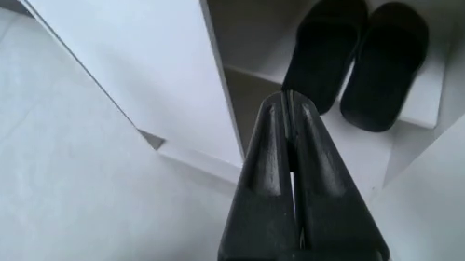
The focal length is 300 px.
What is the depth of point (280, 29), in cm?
49.6
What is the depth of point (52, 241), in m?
0.727
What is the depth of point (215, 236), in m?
0.688
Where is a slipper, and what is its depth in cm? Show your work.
Location: (393, 48)
Edge pixels: (356, 57), (414, 77)
Apparent size = √((414 - 356)² + (77 - 57)²) = 61 px
True size ≈ 7.9 cm
Distance = focal length × true size / apparent size = 300 × 7.9 / 61 = 38.9 cm
